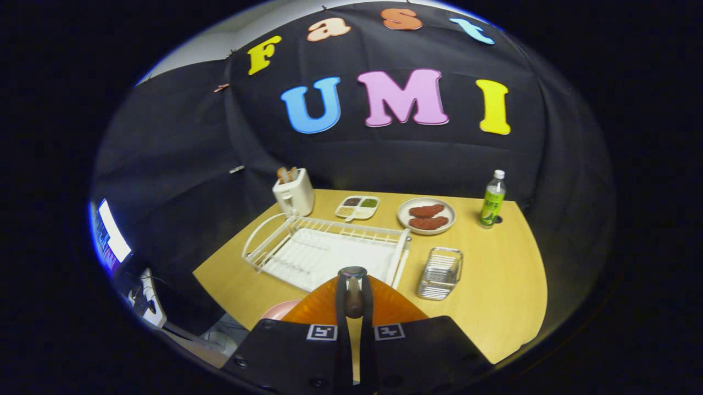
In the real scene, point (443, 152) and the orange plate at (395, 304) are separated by 75.0 centimetres, point to point.
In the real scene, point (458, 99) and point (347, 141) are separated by 54.6 centimetres, point to point.
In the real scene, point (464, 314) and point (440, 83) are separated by 86.6 centimetres, point to point.
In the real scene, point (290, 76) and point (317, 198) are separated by 74.5 centimetres, point to point.
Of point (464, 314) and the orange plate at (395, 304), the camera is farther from point (464, 314).
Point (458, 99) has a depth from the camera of 51.2 centimetres.
